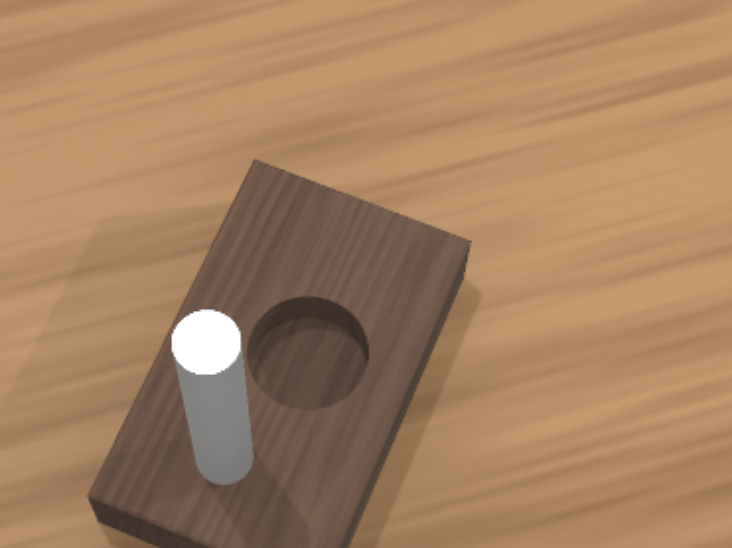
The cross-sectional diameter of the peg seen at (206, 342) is 0.9 centimeters.
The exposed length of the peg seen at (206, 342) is 5.1 centimeters.
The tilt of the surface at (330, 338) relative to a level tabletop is 1 degree.
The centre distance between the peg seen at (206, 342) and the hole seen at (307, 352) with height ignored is 2.3 centimeters.
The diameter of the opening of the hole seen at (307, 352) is 2.1 centimeters.
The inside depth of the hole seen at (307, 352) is 1.0 centimeters.
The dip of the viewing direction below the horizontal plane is 66 degrees.
